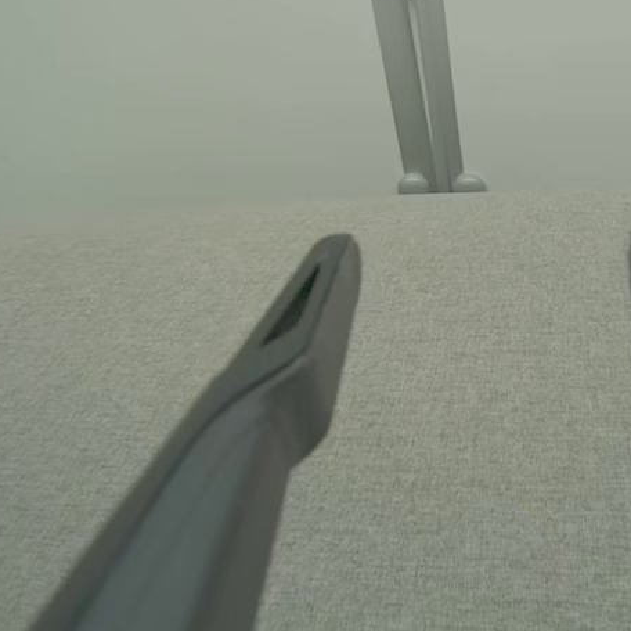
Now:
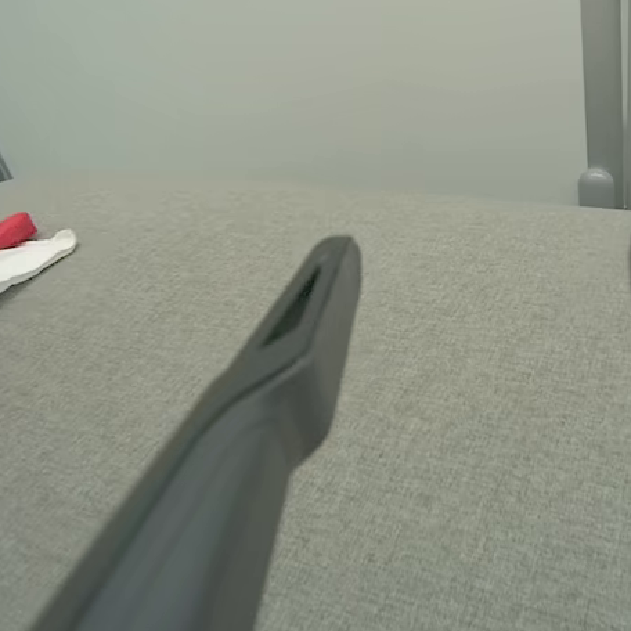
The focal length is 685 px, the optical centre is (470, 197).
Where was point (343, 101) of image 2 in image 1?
[172, 136]
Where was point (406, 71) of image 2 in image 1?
[229, 102]
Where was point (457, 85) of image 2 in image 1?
[278, 111]
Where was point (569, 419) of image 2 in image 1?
[370, 327]
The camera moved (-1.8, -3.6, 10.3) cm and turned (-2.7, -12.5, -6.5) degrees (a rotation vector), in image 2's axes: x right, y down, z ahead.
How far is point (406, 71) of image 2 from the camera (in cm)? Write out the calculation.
Match in image 1: (229, 102)
Lens distortion: small
With the camera's turn undone = (229, 102) rotated by (2.7, 12.5, 6.5) degrees = (399, 57)
Disparity in y = 57 - 71 = -14 px
Pixels from centre = 57 - 197 = -140 px
Depth = (focal length * move down - pixels from centre * move ahead) / disparity = (685 * (-3.6) - (-140) * 10.3) / (-14) = (-2466 - (-1442)) / (-14) = -1024 / (-14) = 73.1 cm
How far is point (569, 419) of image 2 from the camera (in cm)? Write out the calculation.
Match in image 1: (370, 327)
Lens distortion: small
With the camera's turn undone = (370, 327) rotated by (2.7, 12.5, 6.5) degrees = (508, 289)
Disparity in y = 289 - 419 = -130 px
Pixels from centre = 289 - 197 = 92 px
Depth = (focal length * move down - pixels from centre * move ahead) / disparity = (685 * (-3.6) - 92 * 10.3) / (-130) = (-2466 - 947.6) / (-130) = -3413.6 / (-130) = 26.3 cm
